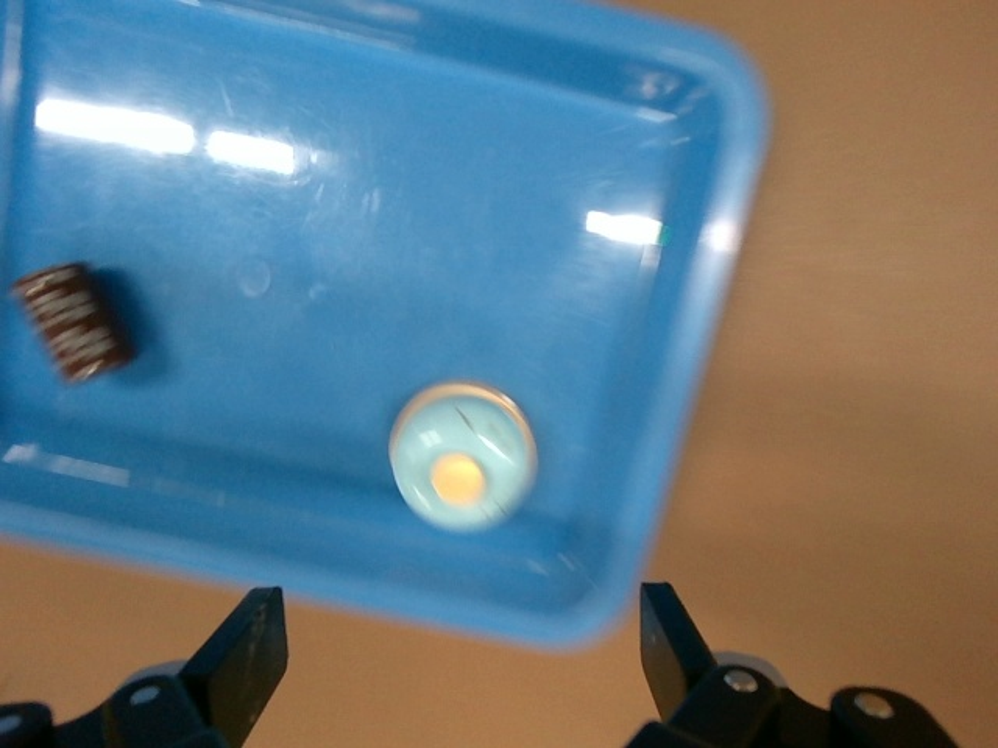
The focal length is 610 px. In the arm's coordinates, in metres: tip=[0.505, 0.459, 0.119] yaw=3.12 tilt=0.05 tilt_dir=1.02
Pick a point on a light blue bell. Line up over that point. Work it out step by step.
Light blue bell: pixel (463, 455)
Going straight down, the gripper lands at: (478, 495)
Gap right in the image: about -0.006 m
Gap up in the image: about 0.015 m
Image right, in the arm's axes = (cos(yaw), sin(yaw)) = (cos(3.12), sin(3.12)) = (-1.000, 0.022)
Image up, in the arm's axes = (-sin(yaw), cos(yaw)) = (-0.022, -1.000)
Move = gap right * image right + gap up * image up = -0.006 * (-1.000, 0.022) + 0.015 * (-0.022, -1.000) = (0.006, -0.015) m
Goal = tip + move = (0.505, 0.459) + (0.006, -0.015) = (0.511, 0.444) m
Length of the move = sqrt(0.006^2 + (-0.015)^2) = 0.016 m
Lined up to begin with (within 0.02 m)? 0.016 < 0.02, so yes
